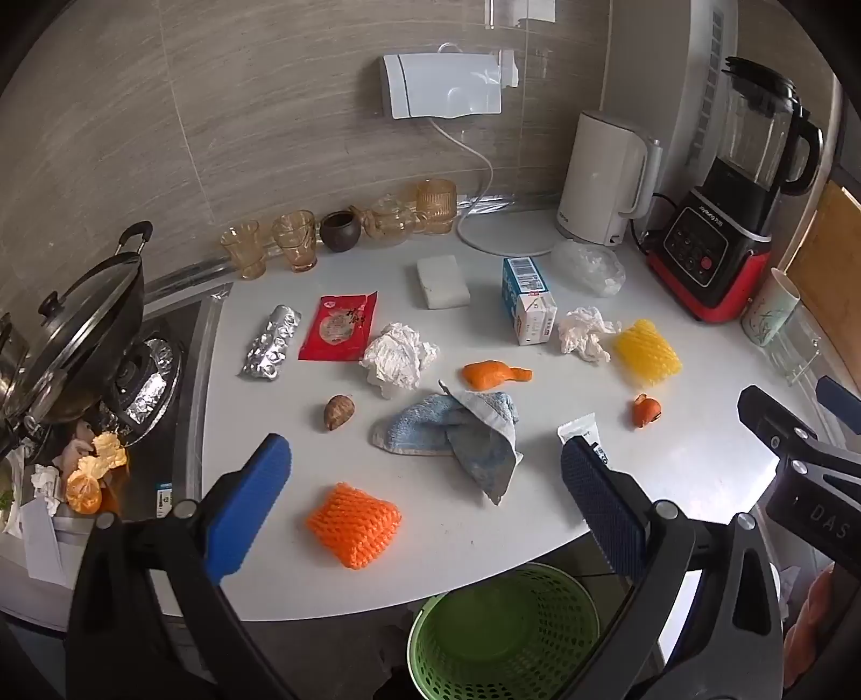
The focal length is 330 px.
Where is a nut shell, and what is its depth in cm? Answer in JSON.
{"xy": [338, 412], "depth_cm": 33.7}
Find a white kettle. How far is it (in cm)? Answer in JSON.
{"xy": [608, 178], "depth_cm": 44.9}
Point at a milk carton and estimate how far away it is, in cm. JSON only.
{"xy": [529, 299], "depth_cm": 37.8}
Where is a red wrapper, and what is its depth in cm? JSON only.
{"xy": [339, 326], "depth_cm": 44.0}
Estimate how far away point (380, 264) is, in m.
0.53
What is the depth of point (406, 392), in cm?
37.9
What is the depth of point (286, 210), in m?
0.52
